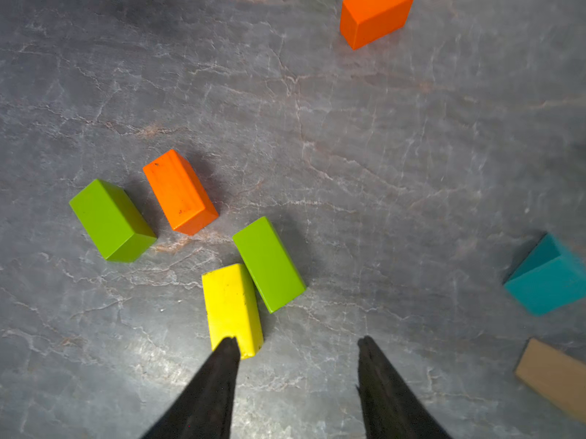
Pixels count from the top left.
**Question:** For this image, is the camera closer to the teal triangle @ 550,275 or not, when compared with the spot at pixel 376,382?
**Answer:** nope

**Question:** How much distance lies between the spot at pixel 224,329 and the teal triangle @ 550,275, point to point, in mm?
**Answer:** about 236 mm

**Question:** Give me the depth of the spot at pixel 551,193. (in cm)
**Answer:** about 21.1 cm

